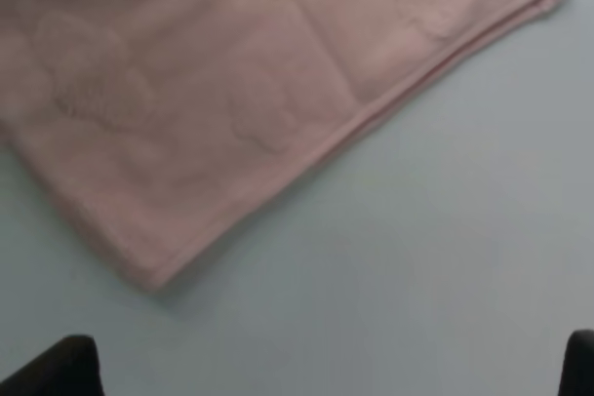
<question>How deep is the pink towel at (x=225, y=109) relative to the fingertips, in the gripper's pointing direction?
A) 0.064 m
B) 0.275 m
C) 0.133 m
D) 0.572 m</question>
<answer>C</answer>
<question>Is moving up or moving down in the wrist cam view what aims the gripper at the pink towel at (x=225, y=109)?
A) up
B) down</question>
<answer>A</answer>
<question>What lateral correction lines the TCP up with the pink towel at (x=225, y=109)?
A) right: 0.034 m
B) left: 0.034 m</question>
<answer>B</answer>
